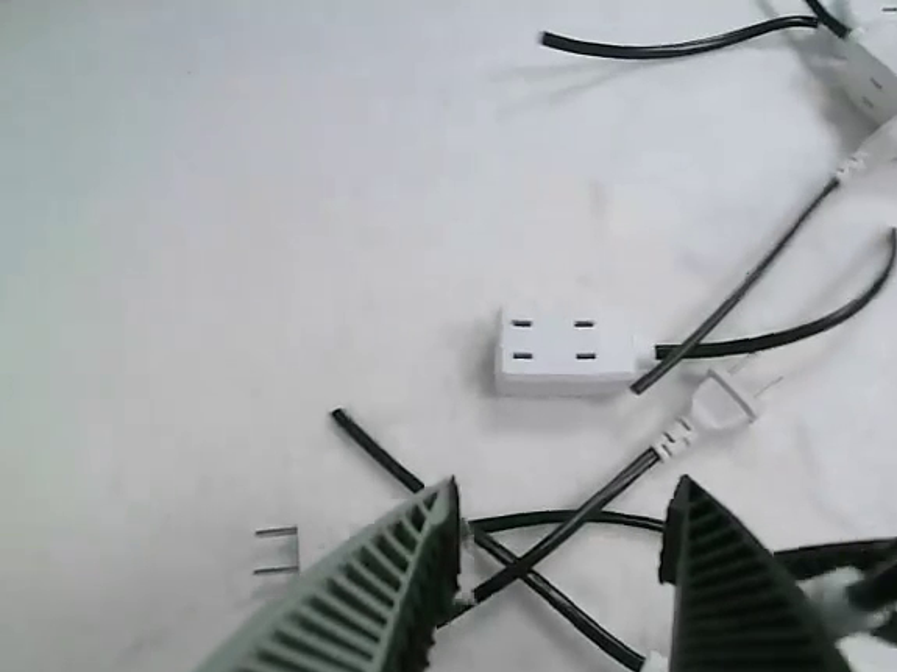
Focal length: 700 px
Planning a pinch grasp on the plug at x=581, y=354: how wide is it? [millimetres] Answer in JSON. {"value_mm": 29}
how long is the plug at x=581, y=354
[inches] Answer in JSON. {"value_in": 2.4}
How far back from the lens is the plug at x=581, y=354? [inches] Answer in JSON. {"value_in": 10.0}
